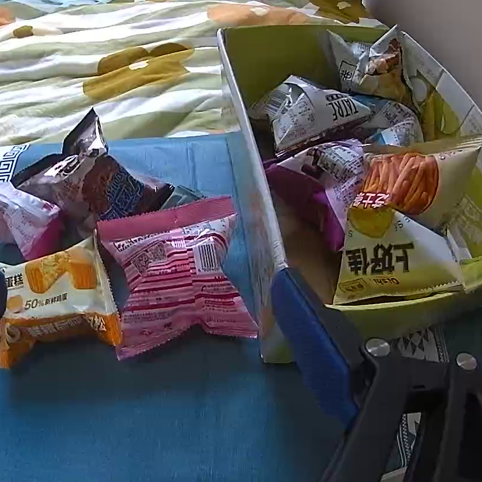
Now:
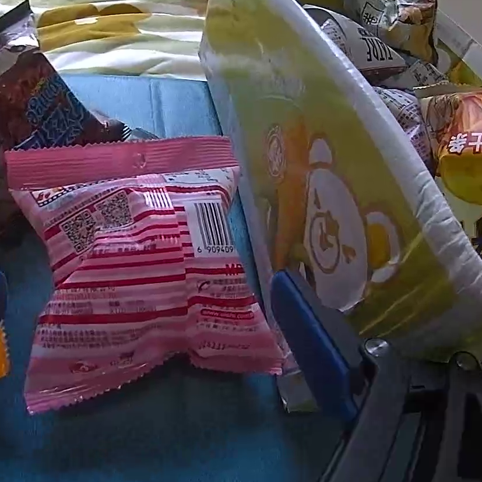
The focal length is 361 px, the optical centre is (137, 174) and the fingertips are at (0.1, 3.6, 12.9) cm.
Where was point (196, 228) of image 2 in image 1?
[198, 259]
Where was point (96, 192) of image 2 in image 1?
[147, 243]
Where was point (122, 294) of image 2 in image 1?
[162, 294]
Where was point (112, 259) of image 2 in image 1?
[157, 277]
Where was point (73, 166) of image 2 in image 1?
[136, 227]
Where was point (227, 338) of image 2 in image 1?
[221, 316]
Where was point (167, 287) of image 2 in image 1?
[184, 289]
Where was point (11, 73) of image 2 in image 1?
[93, 172]
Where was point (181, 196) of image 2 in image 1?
[192, 241]
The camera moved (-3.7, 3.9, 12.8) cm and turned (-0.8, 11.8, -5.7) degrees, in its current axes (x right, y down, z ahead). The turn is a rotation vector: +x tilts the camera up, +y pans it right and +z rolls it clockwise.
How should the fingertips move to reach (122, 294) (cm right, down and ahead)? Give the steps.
Match in image 1: (162, 294)
Lens distortion: small
With the camera's turn undone = (162, 294) rotated by (0.8, -11.8, 5.7) degrees = (76, 288)
Parallax in x = 76 - 122 = -46 px
Pixels from centre = 76 - 137 = -61 px
Depth = (focal length · move right - pixels from centre · move ahead) / parallax = (361 · (-3.7) - (-61) · 12.8) / (-46) = (-1335.7 - (-780.8)) / (-46) = -554.9 / (-46) = 12.1 cm
Right of the camera = (x - centre x) · depth / focal length = (122 - 137) · 12.1 / 361 = -0.5 cm
Down from the camera = (y - centre y) · depth / focal length = (294 - 174) · 12.1 / 361 = 4.0 cm
Offset = (right, down, depth) - fingertips = (-0.5, 4.0, 12.1) - (0.1, 3.6, 12.9) = (-0.6, 0.4, -0.8) cm
Between the fingers? yes
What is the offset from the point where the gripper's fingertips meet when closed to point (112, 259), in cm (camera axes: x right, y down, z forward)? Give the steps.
Match in image 1: (157, 277)
Lens distortion: small
With the camera's turn undone = (157, 277) rotated by (0.8, -11.8, 5.7) degrees = (72, 271)
Parallax in x = 72 - 112 = -40 px
Pixels from centre = 72 - 137 = -65 px
Depth = (focal length · move right - pixels from centre · move ahead) / parallax = (361 · (-3.7) - (-65) · 12.8) / (-40) = (-1335.7 - (-832)) / (-40) = -503.7 / (-40) = 12.6 cm
Right of the camera = (x - centre x) · depth / focal length = (112 - 137) · 12.6 / 361 = -0.9 cm
Down from the camera = (y - centre y) · depth / focal length = (259 - 174) · 12.6 / 361 = 3.0 cm
Offset = (right, down, depth) - fingertips = (-0.9, 3.0, 12.6) - (0.1, 3.6, 12.9) = (-1.0, -0.6, -0.3) cm
Between the fingers? yes
